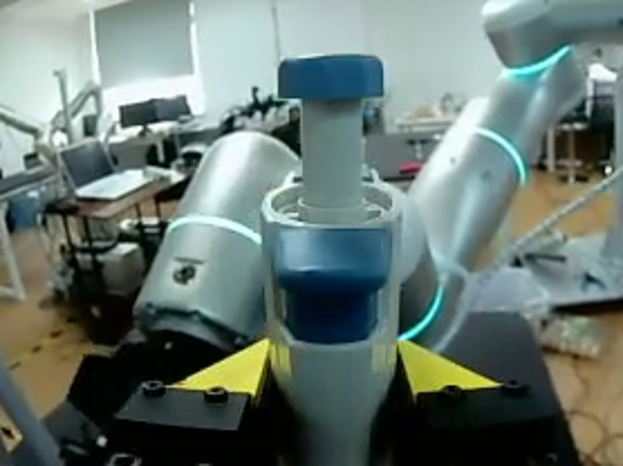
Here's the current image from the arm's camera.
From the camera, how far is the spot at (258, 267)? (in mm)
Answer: Looks like 345 mm.
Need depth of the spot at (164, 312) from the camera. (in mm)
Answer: The camera is 313 mm from the spot at (164, 312).
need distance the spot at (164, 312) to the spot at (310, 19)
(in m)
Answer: Straight line: 5.110 m.
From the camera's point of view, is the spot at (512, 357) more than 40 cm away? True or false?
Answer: True.
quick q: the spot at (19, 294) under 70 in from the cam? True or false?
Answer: False.
